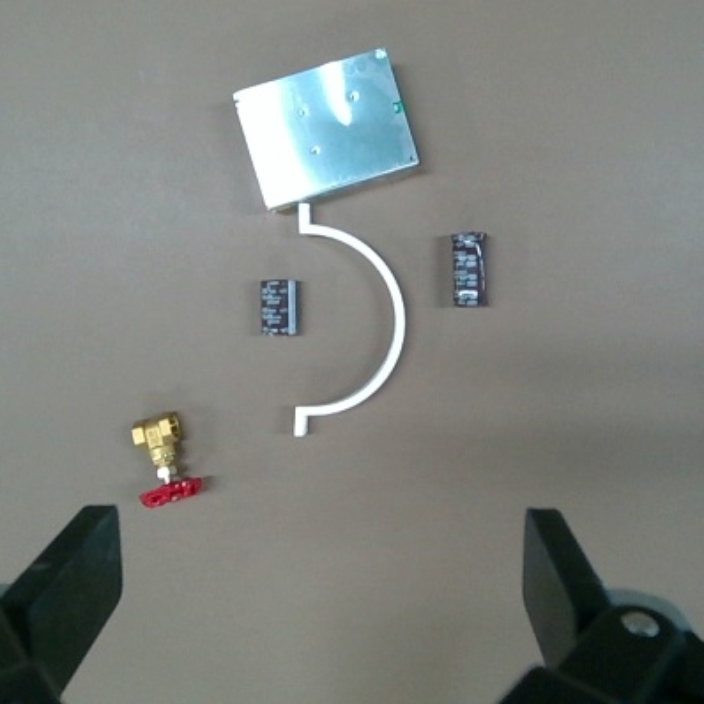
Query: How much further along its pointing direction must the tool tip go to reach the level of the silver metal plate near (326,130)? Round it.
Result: approximately 41 cm
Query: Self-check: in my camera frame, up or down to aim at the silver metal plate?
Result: up
